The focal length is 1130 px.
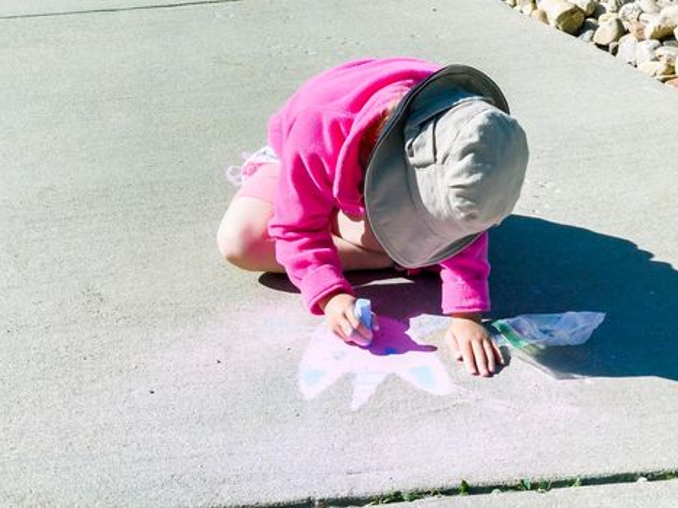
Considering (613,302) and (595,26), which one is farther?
(595,26)

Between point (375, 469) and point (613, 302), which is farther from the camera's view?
point (613, 302)

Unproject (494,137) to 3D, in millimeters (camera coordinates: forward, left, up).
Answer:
(2406, -329, 248)

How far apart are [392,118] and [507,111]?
14.6 inches

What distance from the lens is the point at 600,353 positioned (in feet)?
9.12

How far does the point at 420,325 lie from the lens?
9.54 ft

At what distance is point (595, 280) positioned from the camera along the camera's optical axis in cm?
309

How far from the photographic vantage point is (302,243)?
2.85 metres

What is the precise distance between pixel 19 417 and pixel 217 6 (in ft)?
10.7

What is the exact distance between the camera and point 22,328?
2825mm

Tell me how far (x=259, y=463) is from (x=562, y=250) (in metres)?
1.27

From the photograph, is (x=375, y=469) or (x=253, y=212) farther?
(x=253, y=212)

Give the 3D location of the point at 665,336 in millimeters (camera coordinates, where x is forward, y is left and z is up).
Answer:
(2845, -817, -205)

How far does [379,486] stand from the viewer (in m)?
2.31

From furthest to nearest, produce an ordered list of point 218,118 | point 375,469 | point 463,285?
point 218,118, point 463,285, point 375,469

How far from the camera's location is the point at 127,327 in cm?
285

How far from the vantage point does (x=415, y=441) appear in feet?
8.04

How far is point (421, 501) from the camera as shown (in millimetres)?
2286

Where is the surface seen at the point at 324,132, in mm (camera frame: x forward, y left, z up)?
(2781, 36, 298)

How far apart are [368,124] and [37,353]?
974 millimetres

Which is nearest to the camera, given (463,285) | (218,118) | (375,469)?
(375,469)

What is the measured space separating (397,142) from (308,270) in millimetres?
425

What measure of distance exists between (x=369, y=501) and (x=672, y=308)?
1114mm
